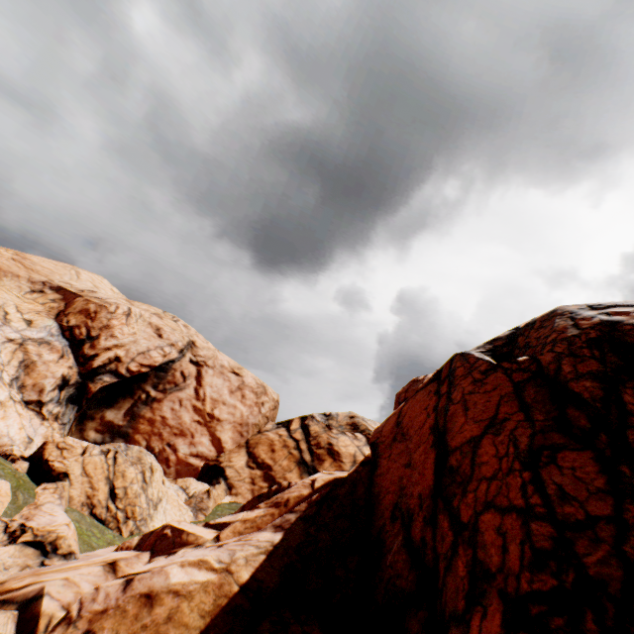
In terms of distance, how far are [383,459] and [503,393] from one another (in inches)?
238

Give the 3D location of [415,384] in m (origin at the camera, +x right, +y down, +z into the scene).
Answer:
(5.65, 3.89, 18.16)

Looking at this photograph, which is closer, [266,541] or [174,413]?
[266,541]

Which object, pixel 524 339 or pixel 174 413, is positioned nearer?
pixel 524 339

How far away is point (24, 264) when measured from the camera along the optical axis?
124ft

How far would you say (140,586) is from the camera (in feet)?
29.3

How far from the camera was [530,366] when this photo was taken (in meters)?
10.2

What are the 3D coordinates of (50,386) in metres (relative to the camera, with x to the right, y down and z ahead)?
(-24.07, 6.30, 28.58)

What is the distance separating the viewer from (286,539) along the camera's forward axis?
11180 mm

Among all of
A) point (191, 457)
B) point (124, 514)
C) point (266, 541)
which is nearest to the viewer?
point (266, 541)

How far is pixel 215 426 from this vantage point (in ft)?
124

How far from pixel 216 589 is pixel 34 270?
43778 mm

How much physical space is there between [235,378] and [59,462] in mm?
22182

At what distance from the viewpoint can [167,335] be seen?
37.7 m

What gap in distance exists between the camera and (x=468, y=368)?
1223 centimetres

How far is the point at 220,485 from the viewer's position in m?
32.0

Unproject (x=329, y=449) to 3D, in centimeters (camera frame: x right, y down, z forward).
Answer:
(144, 1540, 3691)

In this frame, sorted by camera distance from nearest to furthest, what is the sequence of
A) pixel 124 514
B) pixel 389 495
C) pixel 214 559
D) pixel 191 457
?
pixel 214 559 < pixel 389 495 < pixel 124 514 < pixel 191 457

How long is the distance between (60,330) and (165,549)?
2608cm

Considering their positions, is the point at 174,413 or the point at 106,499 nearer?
the point at 106,499

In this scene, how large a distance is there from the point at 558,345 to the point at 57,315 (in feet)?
135

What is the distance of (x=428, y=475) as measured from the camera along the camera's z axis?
35.1 feet

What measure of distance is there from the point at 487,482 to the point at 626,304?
817 centimetres
